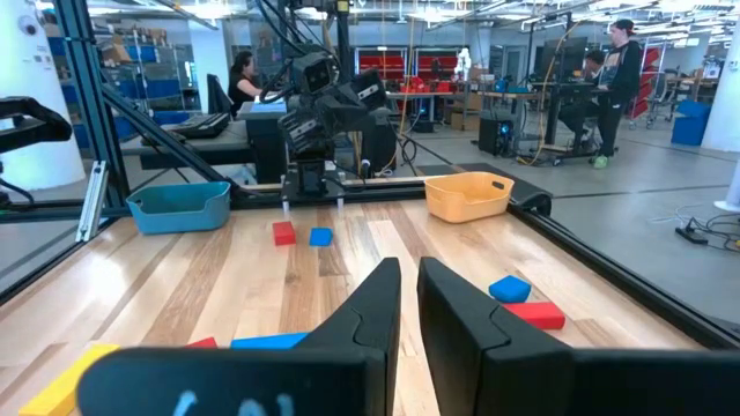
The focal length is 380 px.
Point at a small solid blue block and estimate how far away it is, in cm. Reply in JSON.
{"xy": [510, 289], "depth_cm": 41.8}
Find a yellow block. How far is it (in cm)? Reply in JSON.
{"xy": [54, 399], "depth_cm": 28.3}
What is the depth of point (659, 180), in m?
3.94
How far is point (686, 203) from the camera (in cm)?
332.9
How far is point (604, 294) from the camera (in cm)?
44.2
